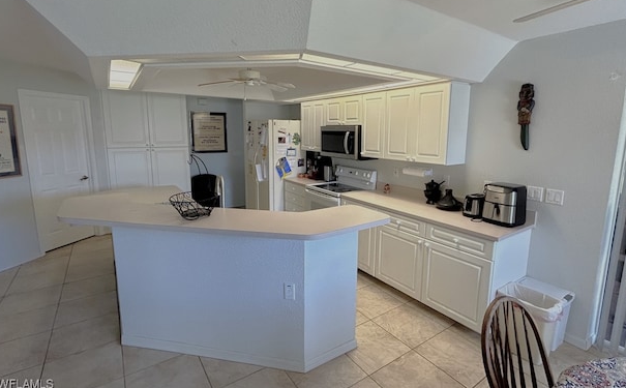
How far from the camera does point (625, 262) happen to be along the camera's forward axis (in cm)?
231

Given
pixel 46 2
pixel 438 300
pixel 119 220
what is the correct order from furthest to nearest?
pixel 438 300 > pixel 119 220 > pixel 46 2

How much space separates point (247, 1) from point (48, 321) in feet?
9.81

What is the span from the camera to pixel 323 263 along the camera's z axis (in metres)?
2.16

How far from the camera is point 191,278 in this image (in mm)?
2274

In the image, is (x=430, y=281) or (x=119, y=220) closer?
(x=119, y=220)

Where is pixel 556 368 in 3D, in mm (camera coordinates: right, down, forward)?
(1708, 1227, 2255)

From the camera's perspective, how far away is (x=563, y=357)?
92.6 inches

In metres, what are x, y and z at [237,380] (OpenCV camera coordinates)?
(-0.49, 1.21, 2.12)

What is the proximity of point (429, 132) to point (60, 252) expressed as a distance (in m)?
4.69

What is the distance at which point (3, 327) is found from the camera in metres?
2.67

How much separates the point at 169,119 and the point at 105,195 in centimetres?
230

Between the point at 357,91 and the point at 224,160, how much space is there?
10.9 ft

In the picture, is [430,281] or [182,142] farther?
[182,142]

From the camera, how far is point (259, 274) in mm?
2168

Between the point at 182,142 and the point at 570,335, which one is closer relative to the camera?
the point at 570,335

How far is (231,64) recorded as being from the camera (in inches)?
92.2

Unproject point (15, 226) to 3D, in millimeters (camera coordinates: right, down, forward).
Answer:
(-3410, 366, 3771)

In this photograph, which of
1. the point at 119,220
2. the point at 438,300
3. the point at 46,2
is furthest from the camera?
the point at 438,300

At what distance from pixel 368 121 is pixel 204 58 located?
197 centimetres

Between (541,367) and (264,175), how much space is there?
388 centimetres

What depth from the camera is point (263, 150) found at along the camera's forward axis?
16.0ft

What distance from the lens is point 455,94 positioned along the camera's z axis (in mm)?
2870
